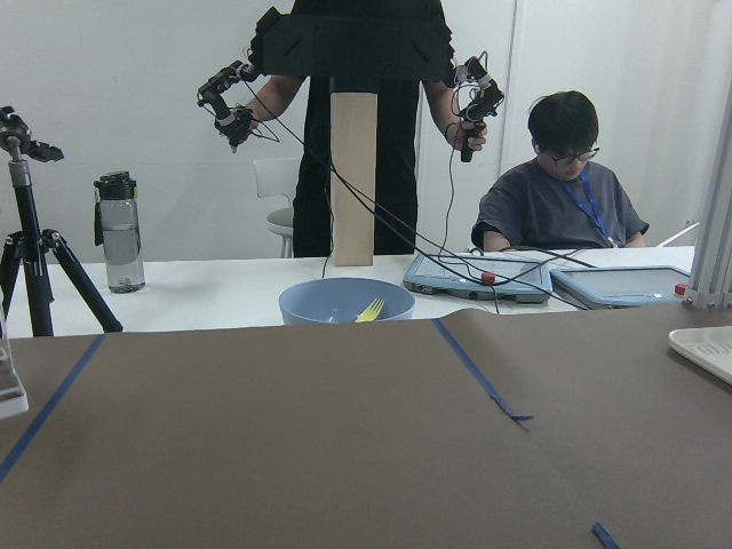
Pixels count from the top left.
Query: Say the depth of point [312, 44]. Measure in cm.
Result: roughly 109.8 cm
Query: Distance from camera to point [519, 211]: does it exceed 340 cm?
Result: no
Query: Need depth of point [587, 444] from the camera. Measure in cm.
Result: roughly 43.1 cm
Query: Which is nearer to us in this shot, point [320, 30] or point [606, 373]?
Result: point [606, 373]
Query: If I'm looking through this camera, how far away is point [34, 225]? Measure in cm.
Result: roughly 70.9 cm
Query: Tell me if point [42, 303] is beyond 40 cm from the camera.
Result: yes
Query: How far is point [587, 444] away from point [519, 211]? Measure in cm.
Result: roughly 131.8 cm
